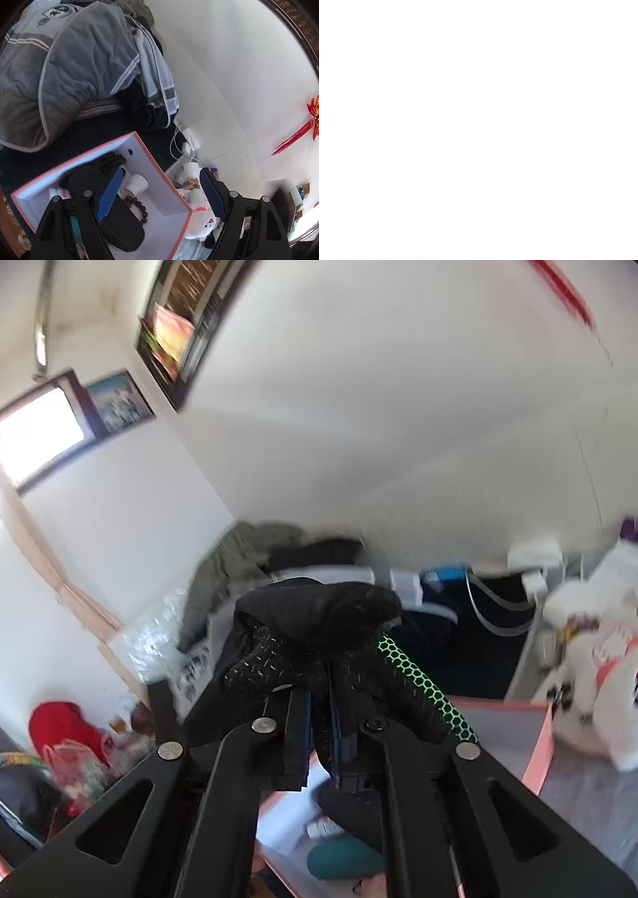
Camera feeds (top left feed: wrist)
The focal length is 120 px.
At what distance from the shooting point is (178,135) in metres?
0.706

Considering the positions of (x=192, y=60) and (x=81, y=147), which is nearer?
(x=81, y=147)

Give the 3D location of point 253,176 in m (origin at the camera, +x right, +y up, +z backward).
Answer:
(0.669, -0.292, -0.655)

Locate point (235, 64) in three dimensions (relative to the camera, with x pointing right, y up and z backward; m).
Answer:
(0.438, 0.405, -0.530)

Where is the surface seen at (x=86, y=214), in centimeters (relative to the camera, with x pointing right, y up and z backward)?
(-4.3, -4.7, -5.2)

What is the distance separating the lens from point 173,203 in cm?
34.2

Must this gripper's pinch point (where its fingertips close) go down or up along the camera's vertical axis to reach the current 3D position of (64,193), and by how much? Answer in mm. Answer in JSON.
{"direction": "down", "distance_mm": 90}

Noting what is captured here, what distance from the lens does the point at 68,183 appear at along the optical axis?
0.590 feet

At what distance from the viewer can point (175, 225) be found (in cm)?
30.1

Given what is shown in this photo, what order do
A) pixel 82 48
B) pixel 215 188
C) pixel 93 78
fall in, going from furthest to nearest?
pixel 93 78 → pixel 82 48 → pixel 215 188

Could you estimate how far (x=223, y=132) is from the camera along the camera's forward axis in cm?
69.5

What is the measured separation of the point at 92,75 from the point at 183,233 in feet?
1.698

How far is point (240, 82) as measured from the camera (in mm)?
551

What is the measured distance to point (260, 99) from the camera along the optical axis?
0.520m

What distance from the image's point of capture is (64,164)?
0.157m

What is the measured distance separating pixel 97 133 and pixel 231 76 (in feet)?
2.397

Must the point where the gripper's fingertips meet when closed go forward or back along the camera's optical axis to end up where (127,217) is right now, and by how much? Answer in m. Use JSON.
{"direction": "forward", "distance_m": 0.100}

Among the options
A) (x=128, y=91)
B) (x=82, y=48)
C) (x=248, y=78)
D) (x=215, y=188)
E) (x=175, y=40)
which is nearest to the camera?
(x=215, y=188)

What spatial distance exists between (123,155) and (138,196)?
13.9 centimetres

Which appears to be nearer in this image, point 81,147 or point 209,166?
point 81,147

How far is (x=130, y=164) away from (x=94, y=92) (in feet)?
0.862

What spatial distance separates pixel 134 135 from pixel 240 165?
74.7cm

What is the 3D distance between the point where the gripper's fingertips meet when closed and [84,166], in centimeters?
19.7

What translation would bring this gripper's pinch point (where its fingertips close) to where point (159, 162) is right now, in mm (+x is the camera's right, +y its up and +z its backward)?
(-1, -82, -379)

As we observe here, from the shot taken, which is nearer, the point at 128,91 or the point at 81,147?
the point at 81,147

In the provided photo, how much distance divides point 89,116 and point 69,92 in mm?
129

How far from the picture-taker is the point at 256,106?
0.543 metres
